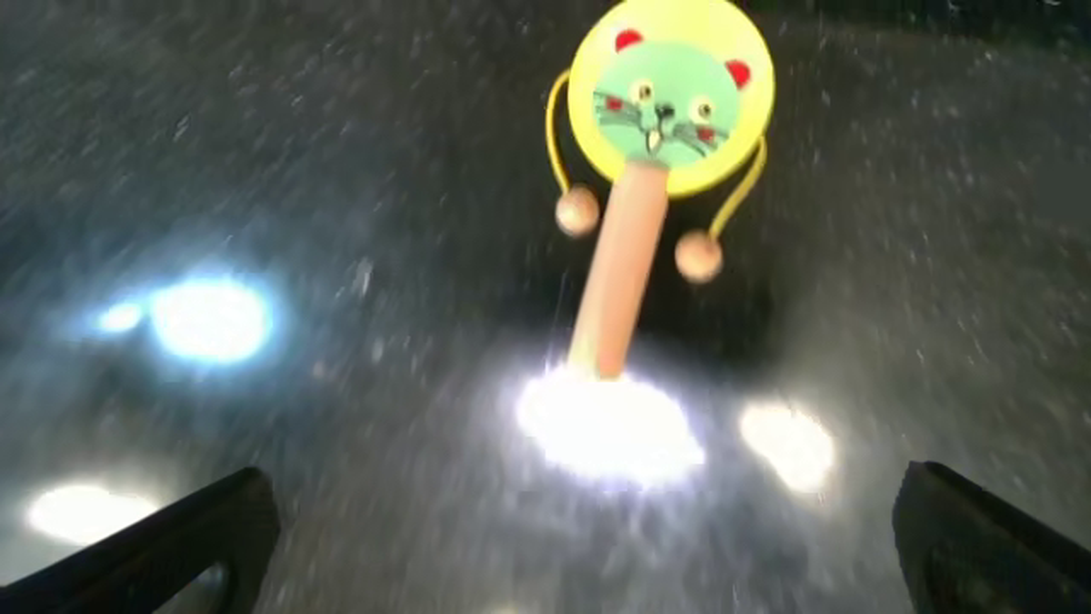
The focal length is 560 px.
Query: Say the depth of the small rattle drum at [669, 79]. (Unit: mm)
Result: about 130 mm
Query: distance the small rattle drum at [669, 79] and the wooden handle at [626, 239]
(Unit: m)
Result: about 0.04 m
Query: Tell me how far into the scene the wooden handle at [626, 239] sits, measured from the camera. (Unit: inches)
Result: about 5 in
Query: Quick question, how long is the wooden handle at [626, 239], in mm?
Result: about 53 mm
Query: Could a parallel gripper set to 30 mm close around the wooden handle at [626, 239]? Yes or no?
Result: yes
